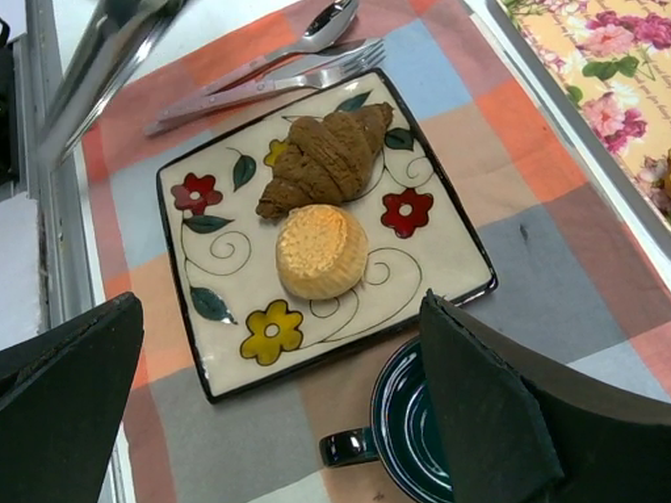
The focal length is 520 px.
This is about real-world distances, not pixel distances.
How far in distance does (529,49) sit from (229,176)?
0.262 meters

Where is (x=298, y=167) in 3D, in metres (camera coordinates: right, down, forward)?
(-0.026, -0.060, 0.365)

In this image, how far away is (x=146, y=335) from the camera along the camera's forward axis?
15.35 inches

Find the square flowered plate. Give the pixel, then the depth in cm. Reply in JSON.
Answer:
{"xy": [449, 258], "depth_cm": 35.0}

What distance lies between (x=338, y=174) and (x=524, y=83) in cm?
16.8

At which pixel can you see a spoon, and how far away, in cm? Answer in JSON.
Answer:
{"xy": [302, 38], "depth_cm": 46.2}

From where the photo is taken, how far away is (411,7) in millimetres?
454

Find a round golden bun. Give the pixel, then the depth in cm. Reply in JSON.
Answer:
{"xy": [321, 251], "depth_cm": 33.7}

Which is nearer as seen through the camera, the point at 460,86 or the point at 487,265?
the point at 487,265

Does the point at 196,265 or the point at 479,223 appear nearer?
the point at 479,223

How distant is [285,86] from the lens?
448 mm

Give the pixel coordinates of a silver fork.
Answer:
(131,5)

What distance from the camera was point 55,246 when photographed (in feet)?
1.494

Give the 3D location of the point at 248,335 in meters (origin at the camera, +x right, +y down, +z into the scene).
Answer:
(-0.062, 0.060, 0.363)

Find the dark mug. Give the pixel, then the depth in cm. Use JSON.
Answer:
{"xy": [407, 432], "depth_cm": 25.7}

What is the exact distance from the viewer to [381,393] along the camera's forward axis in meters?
0.261

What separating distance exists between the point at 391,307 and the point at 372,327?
0.062 feet

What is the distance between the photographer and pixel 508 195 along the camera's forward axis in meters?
0.370

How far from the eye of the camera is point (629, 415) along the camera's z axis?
0.069m

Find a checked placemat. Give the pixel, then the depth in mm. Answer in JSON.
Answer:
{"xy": [539, 255], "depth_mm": 349}

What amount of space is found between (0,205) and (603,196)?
531 millimetres

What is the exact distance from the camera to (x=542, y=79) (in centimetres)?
40.1

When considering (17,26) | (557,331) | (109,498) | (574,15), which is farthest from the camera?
(17,26)
